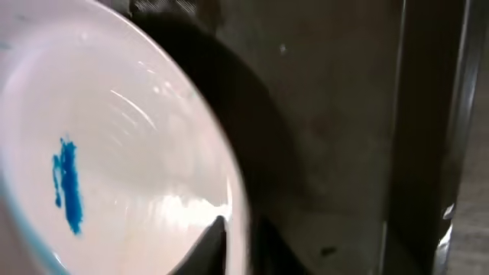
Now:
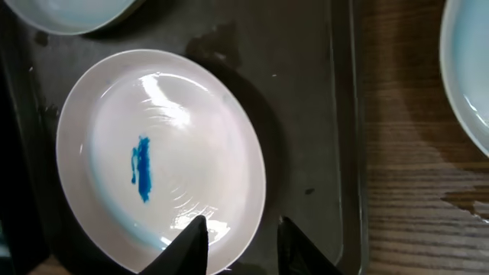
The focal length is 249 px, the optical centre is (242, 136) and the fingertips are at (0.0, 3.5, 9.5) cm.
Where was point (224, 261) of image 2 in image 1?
out of view
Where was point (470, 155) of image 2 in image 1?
out of view
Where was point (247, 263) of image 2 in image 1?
out of view
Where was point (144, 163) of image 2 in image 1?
[71, 180]
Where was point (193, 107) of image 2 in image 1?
[141, 100]
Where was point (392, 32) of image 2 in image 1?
out of view
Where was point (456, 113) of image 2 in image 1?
out of view
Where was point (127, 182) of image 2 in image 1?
[49, 202]
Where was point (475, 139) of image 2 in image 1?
out of view
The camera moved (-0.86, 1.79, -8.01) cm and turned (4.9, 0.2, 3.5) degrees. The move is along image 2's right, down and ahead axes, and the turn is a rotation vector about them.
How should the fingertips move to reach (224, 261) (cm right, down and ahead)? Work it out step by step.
In image 1: out of view, so can't triangulate
Depth ≈ 18.5 cm
Right of the camera = (x − centre x) × depth / focal length = (224 − 242) × 18.5 / 249 = -1.3 cm
Down from the camera = (y − centre y) × depth / focal length = (261 − 136) × 18.5 / 249 = 9.3 cm
Offset = (right, down, depth) − fingertips = (-1.3, 9.3, 18.5) − (0.0, 3.5, 9.5) = (-1.3, 5.8, 9.0) cm
Would the fingertips close on that exact spot? no
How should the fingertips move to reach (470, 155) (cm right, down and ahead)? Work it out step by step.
In image 1: out of view, so can't triangulate
Depth ≈ 14.8 cm
Right of the camera ≈ 13.8 cm
Down from the camera ≈ 1.1 cm
Offset = (right, down, depth) − fingertips = (13.8, 1.1, 14.8) − (0.0, 3.5, 9.5) = (13.8, -2.4, 5.3) cm
Would the fingertips close on that exact spot? no
